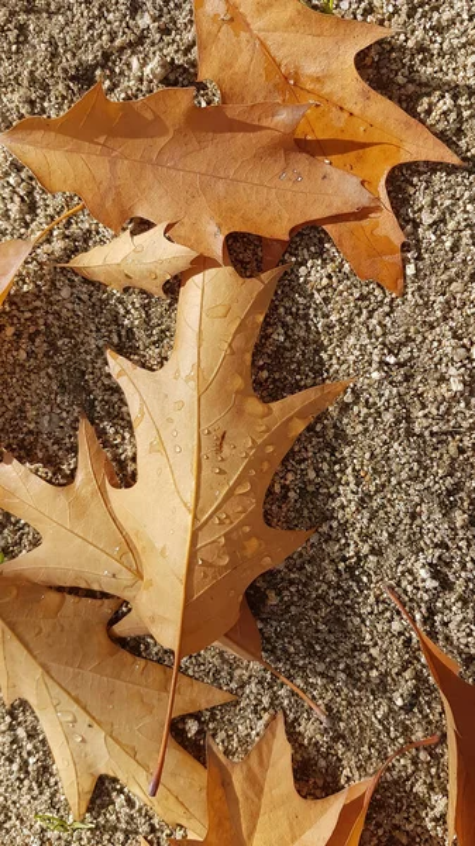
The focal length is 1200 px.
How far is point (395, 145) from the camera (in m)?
0.367
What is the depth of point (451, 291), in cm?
37.3
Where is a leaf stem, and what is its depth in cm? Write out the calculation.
Position in the image: (165, 729)
Edges: (154, 795), (178, 653)
Span in pixels = sqrt((178 - 154)^2 + (795 - 653)^2) = 144 px
Actual span ≈ 4.3 cm
Distance = focal length * actual span / span in pixels = 1200 * 4.3 / 144 = 35.8 cm
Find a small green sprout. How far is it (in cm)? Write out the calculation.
Position in the image: (62, 824)
Edges: (35, 818), (95, 826)
Span in pixels = sqrt((95 - 35)^2 + (826 - 818)^2) = 61 px
Actual span ≈ 1.9 cm
Distance = focal length * actual span / span in pixels = 1200 * 1.9 / 61 = 37.4 cm
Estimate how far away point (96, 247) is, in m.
0.384
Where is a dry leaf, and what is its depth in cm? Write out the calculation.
Position in the image: (134, 261)
Edges: (62, 265), (195, 255)
Span in pixels = sqrt((195 - 62)^2 + (265 - 255)^2) = 133 px
Actual span ≈ 4.1 cm
Distance = focal length * actual span / span in pixels = 1200 * 4.1 / 133 = 37.0 cm
